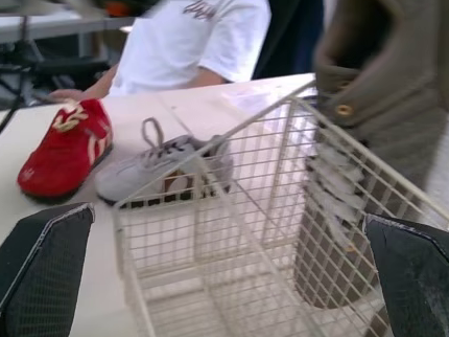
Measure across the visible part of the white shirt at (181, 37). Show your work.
Actual size ≈ 33.5 cm
Edge pixels: (125, 44), (267, 27)
Size in the image = √((267 − 125)² + (44 − 27)²) = 143 px
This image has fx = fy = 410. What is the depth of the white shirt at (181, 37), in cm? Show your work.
Depth = focal length × actual size ÷ size in the image = 410 × 33.5 ÷ 143 = 96.0 cm
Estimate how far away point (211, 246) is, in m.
0.374
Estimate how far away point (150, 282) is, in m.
0.362
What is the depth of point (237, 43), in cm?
91.3
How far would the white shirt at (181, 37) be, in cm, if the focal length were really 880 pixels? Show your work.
Depth = focal length × actual size ÷ size in the image = 880 × 33.5 ÷ 143 = 206.2 cm
